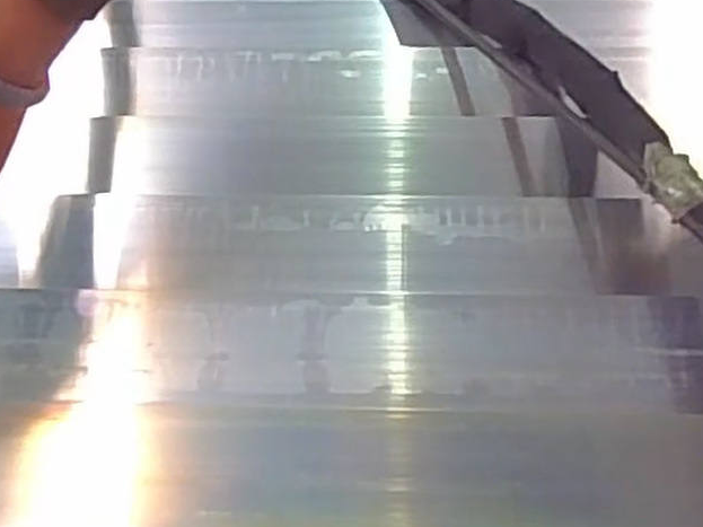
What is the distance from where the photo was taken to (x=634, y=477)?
0.47 metres

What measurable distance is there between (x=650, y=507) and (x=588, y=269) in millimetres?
154

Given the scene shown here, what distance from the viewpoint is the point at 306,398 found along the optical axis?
491 millimetres

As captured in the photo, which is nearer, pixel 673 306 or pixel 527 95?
pixel 673 306

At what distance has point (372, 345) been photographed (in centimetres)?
50.4

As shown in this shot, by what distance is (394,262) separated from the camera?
1.791ft

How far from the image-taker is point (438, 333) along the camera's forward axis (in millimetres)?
510

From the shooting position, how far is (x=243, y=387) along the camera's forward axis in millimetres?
489

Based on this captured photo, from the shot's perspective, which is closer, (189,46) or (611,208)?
(611,208)

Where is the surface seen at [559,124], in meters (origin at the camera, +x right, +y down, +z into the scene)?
(0.142, -0.098, 0.600)

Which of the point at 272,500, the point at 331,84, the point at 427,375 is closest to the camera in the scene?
the point at 272,500

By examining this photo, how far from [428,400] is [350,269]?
0.10m

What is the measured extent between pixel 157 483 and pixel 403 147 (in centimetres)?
28.2

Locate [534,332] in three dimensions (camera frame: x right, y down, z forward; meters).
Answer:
(0.104, 0.039, 0.513)

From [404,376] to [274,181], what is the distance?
167mm

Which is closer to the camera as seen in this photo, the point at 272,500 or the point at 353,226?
the point at 272,500

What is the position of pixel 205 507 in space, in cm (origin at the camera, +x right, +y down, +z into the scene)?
(-7.8, 12.8, 44.7)

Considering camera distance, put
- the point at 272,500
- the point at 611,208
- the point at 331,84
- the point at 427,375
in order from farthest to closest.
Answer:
the point at 331,84 > the point at 611,208 > the point at 427,375 > the point at 272,500

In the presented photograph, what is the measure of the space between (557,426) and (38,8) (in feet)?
1.12

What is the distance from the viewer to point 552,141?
59.4 cm

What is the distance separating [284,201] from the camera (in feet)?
1.80

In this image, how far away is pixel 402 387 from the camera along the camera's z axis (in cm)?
49.9

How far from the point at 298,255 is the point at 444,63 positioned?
20.7cm
